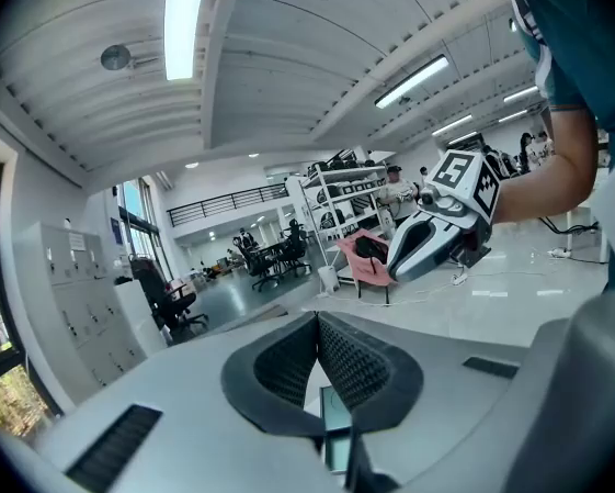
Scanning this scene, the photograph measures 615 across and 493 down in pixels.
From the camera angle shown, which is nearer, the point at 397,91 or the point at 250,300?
the point at 397,91

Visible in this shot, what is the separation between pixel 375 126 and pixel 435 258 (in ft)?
20.26

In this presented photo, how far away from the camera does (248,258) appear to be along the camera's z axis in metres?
4.30

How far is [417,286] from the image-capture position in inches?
104.93

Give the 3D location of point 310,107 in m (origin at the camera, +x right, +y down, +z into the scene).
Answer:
(0.035, -2.940, 2.810)

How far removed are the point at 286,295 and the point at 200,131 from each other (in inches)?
149.89

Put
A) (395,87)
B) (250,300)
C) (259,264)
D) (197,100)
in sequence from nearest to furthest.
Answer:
1. (197,100)
2. (395,87)
3. (250,300)
4. (259,264)

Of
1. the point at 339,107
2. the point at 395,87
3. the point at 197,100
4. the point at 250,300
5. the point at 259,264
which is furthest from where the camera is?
the point at 259,264

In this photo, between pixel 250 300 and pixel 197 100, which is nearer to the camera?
pixel 197 100

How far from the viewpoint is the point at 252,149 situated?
127.00 inches

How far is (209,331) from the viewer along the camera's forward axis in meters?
2.76

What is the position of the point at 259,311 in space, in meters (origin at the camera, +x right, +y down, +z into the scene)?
(-0.984, 1.327, 3.253)

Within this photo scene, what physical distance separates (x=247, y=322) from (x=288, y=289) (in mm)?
1210

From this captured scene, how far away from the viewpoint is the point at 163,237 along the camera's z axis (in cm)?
691.5

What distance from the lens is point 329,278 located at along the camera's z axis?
3.89m

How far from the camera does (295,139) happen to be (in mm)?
3716

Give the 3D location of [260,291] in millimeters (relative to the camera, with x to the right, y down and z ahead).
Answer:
(-1260, 1213, 4337)

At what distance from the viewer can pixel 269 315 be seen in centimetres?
312.2

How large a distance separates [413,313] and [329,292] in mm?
2068

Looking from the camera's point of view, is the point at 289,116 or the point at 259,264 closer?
the point at 289,116

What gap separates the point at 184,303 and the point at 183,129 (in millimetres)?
3315

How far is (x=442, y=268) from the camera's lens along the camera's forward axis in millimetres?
2742

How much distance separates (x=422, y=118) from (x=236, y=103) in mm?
6219
